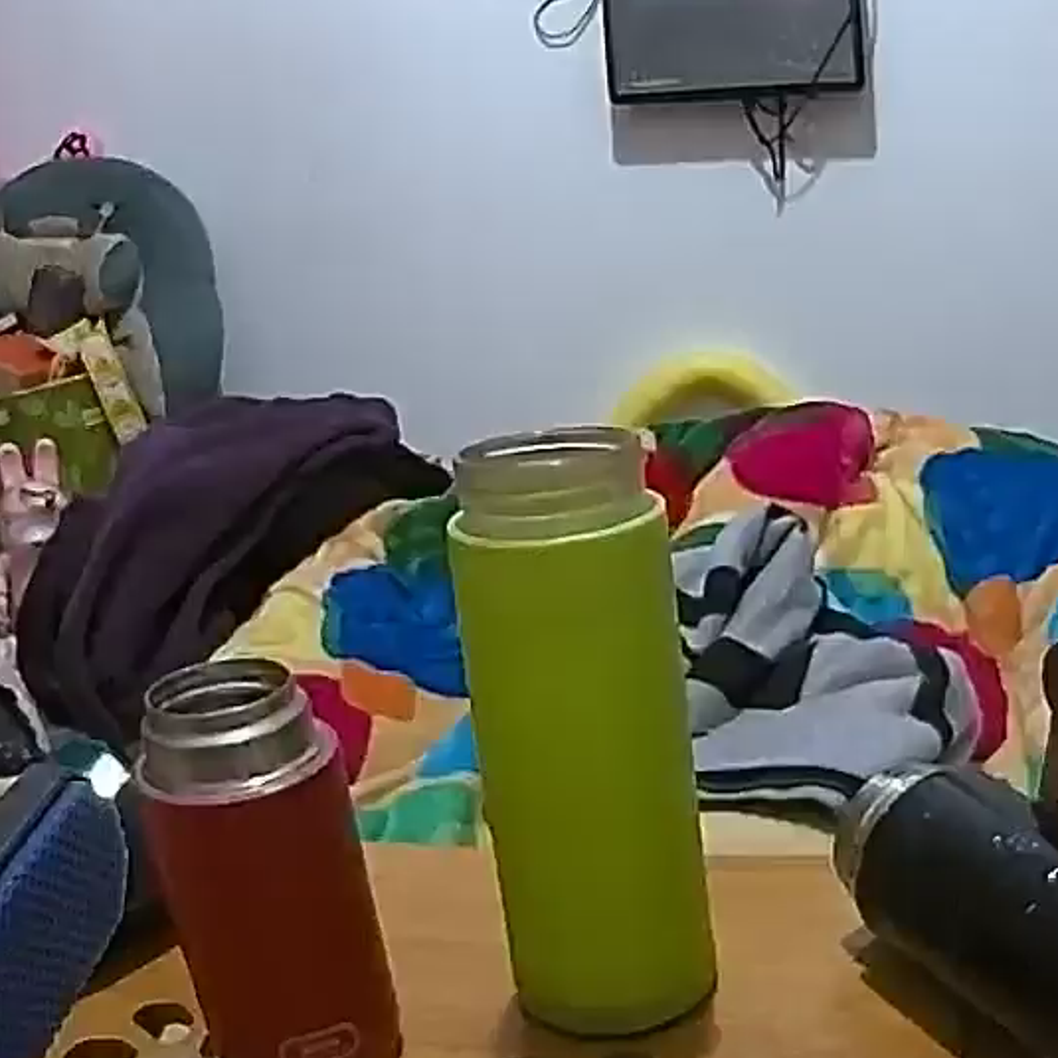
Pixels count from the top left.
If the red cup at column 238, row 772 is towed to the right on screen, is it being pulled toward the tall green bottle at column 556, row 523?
Yes.
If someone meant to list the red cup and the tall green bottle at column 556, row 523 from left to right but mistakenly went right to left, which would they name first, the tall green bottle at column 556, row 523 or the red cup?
The tall green bottle.
